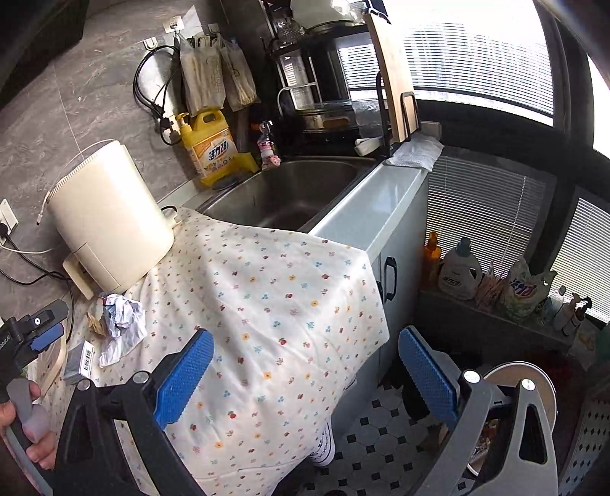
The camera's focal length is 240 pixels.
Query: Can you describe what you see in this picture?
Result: A kitchen counter holds a cream-coloured appliance on a patterned cloth beside a metal sink, with assorted bottles on a ledge by the windows and a gripper's blue-padded jaws in the foreground.
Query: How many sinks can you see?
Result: I can see one sink.
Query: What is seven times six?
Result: Seven times six is forty-two.
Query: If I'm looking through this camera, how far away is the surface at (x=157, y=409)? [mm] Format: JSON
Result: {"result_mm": 54}
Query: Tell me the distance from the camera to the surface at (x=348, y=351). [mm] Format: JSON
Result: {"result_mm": 291}
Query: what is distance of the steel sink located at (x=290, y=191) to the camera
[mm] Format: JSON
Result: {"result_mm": 641}
